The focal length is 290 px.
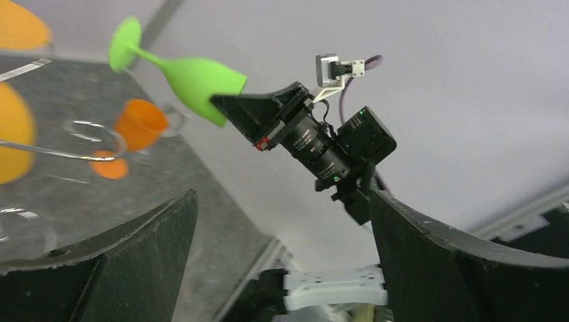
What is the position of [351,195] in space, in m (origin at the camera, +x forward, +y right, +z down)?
(0.410, 0.089, 0.047)

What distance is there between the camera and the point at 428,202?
2.501 feet

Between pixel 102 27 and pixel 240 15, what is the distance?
0.361m

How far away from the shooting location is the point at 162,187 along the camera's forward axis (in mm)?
704

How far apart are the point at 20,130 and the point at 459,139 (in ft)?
2.614

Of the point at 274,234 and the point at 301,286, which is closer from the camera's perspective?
the point at 301,286

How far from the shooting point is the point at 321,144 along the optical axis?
0.395 metres

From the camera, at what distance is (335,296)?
1.825 feet

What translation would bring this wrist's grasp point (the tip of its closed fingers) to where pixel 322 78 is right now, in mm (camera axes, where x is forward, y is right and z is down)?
(227, 45, -128)

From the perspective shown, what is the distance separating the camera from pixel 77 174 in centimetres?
56.1

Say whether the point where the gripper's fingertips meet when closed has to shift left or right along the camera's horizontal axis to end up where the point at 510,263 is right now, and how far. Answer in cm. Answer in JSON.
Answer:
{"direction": "right", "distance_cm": 4.8}

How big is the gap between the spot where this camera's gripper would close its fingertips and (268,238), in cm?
78.8

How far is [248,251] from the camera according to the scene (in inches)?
31.24

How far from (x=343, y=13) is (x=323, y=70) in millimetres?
425

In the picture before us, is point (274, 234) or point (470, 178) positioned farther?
point (274, 234)

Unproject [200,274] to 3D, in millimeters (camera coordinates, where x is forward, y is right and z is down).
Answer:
(634, -194, 247)

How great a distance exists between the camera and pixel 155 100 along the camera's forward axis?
929 mm

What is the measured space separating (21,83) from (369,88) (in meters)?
0.767

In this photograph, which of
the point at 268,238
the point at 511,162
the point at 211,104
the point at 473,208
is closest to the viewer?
the point at 211,104

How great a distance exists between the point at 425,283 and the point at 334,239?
0.808m

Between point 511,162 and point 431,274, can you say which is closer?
point 431,274

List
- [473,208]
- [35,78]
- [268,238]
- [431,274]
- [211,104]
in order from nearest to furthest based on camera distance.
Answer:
1. [431,274]
2. [211,104]
3. [35,78]
4. [473,208]
5. [268,238]

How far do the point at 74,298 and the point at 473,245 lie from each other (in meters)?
0.100

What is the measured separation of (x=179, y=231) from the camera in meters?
0.121

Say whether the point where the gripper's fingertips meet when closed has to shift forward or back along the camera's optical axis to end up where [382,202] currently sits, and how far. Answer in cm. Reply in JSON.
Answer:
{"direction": "back", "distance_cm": 1.9}

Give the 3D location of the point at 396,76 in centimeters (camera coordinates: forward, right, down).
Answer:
(70.9, 26.4, -20.9)

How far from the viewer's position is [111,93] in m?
0.768
